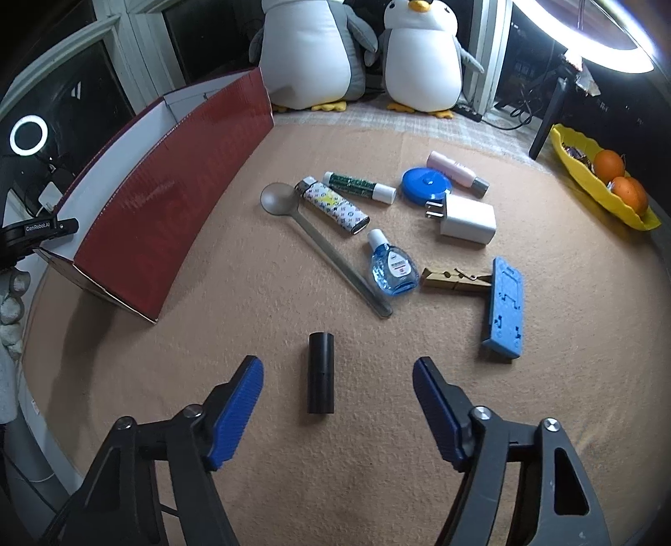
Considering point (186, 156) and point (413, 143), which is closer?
point (186, 156)

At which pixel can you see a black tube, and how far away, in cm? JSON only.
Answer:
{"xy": [321, 373], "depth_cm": 15.5}

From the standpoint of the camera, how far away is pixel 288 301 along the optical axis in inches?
7.60

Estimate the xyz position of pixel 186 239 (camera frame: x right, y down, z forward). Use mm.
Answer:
(-143, -49, 214)

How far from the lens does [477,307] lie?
0.592 feet

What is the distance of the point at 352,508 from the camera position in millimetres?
124

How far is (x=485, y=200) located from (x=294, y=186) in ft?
0.666

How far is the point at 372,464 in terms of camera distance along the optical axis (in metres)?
0.138

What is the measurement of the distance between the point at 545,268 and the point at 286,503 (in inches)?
11.59

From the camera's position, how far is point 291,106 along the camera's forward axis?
335 mm

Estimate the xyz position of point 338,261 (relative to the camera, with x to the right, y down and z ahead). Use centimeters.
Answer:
(0.1, -2.3, 20.4)

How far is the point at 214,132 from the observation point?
0.208 meters

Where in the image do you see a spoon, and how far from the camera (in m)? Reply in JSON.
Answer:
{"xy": [319, 244], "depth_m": 0.209}

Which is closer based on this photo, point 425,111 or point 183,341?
point 183,341

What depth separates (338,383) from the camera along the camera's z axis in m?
0.164

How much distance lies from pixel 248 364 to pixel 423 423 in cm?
11.9

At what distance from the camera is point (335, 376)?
0.546ft

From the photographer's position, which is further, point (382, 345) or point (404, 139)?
point (404, 139)

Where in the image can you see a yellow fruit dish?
(600, 189)

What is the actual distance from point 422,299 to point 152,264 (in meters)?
0.219
